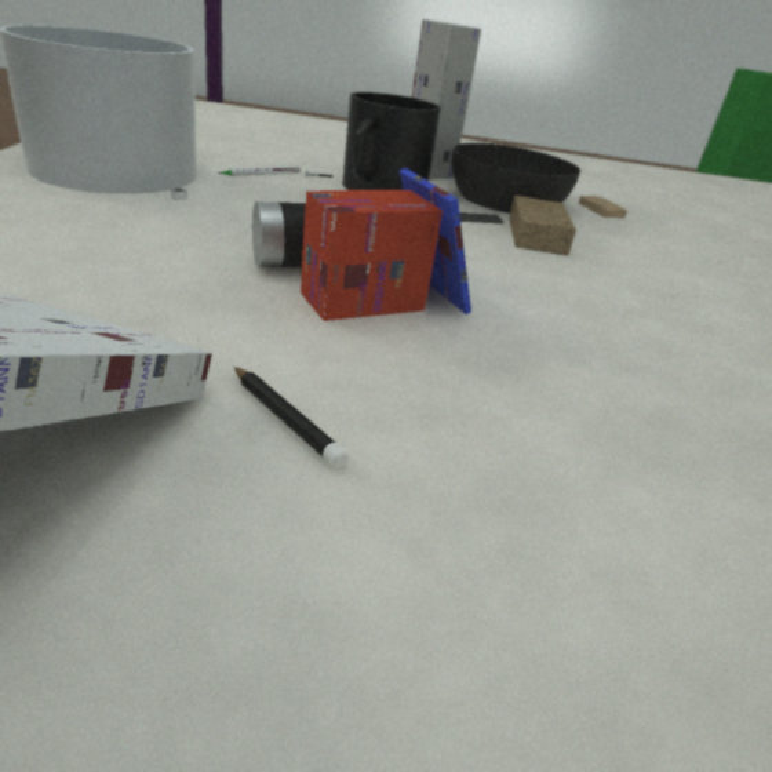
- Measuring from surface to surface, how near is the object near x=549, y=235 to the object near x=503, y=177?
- 0.4 inches.
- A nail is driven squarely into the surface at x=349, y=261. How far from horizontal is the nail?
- 0°.
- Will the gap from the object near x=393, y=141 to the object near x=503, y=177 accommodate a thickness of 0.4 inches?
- Yes.
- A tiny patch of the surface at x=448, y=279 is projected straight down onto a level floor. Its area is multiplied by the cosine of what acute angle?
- 69°.
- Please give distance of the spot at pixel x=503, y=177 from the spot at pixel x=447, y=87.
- 5.6 inches.
